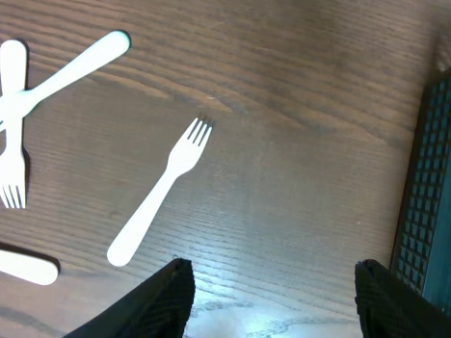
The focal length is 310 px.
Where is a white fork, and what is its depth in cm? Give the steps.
Position in the image: (185, 154)
Edges: (112, 264), (206, 122)
Size in pixels = sqrt((206 - 112)^2 + (264 - 122)^2) = 170 px
Real size: about 16.5 cm
Depth = focal length * real size / size in pixels = 310 * 16.5 / 170 = 30.1 cm
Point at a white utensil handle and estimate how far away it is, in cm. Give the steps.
Position in the image: (120, 251)
Edges: (112, 264), (171, 176)
Size in pixels = sqrt((171 - 112)^2 + (264 - 176)^2) = 106 px
Real size: about 10.2 cm
Depth = focal length * real size / size in pixels = 310 * 10.2 / 106 = 29.8 cm
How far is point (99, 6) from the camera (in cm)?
30.4
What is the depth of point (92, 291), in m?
0.301
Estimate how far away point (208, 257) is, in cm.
30.8
